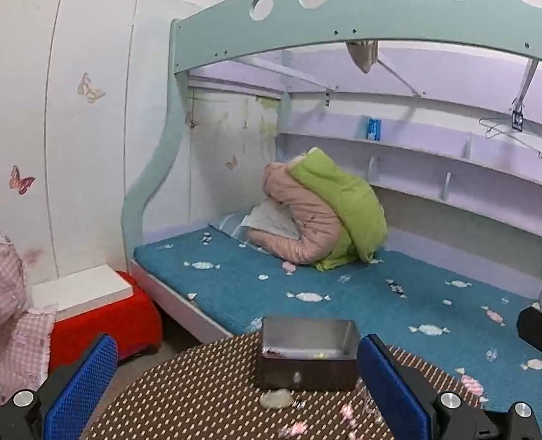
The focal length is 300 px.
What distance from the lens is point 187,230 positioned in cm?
172.4

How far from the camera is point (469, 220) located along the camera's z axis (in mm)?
1406

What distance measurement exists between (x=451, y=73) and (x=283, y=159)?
51.46 inches

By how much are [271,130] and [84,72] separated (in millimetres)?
1298

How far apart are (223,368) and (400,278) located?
1220mm

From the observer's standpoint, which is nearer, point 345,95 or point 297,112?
point 345,95

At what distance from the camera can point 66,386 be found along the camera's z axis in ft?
0.20

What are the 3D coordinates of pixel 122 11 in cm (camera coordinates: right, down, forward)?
(-67.8, -106.4, 108.9)

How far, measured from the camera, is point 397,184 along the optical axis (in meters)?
1.64

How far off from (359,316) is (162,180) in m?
1.16

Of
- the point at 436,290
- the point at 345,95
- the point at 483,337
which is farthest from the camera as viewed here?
the point at 345,95

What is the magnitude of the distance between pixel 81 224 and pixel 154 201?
1.355 feet

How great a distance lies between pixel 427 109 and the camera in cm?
148.5

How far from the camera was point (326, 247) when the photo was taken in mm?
1398

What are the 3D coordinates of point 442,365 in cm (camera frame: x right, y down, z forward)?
(57.4, 44.6, 78.1)

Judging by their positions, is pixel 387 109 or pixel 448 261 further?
pixel 387 109

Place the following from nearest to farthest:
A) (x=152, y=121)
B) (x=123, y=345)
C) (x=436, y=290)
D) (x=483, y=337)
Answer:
(x=483, y=337), (x=123, y=345), (x=436, y=290), (x=152, y=121)

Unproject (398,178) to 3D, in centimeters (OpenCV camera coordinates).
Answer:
(73.7, -24.8, 162.4)

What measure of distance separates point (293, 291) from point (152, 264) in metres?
0.67

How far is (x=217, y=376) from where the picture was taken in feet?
1.28

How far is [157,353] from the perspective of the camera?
4.250 feet

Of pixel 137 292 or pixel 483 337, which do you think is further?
pixel 137 292

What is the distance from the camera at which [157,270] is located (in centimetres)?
129.3
